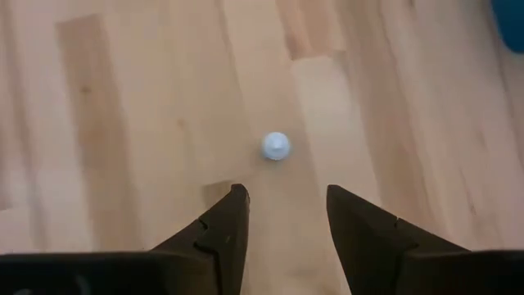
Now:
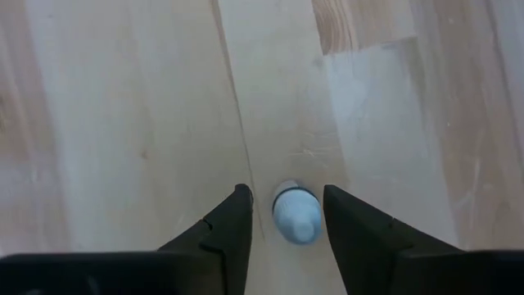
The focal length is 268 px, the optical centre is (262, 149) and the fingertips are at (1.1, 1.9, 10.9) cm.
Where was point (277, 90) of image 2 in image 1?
[264, 84]
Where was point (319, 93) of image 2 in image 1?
[290, 89]
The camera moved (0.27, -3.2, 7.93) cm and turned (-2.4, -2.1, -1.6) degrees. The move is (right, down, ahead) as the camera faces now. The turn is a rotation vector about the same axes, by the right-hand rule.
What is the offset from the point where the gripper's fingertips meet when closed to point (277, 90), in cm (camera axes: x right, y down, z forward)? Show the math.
Same point in image 1: (264, 84)
Lens distortion: small
Without the rotation = (264, 84) rotated by (2.4, 2.1, 1.6) degrees = (276, 72)
Disparity in y = 72 - 90 = -18 px
Pixels from centre = 72 - 149 = -77 px
Depth = (focal length * move down - pixels from centre * move ahead) / disparity = (268 * (-3.2) - (-77) * 7.93) / (-18) = (-857.6 - (-610.61)) / (-18) = -246.99 / (-18) = 13.7 cm
Right of the camera = (x - centre x) * depth / focal length = (277 - 262) * 13.7 / 268 = 0.8 cm
Down from the camera = (y - centre y) * depth / focal length = (90 - 149) * 13.7 / 268 = -3.0 cm
From the fingertips = (right, down, depth) - fingertips = (0.8, -3.0, 13.7) - (1.1, 1.9, 10.9) = (-0.3, -4.9, 2.8) cm
Would closing now pinch that exact spot? no
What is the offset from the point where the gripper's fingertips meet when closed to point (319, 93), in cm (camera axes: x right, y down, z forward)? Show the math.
Same point in image 1: (290, 89)
Lens distortion: small, but the shift is too small to rely on once the turn is undone
Depth ≈ 12.8 cm
Right of the camera = (x - centre x) * depth / focal length = (319 - 262) * 12.8 / 268 = 2.7 cm
Down from the camera = (y - centre y) * depth / focal length = (93 - 149) * 12.8 / 268 = -2.7 cm
From the fingertips = (right, down, depth) - fingertips = (2.7, -2.7, 12.8) - (1.1, 1.9, 10.9) = (1.6, -4.6, 1.9) cm
Would closing now pinch that exact spot? no
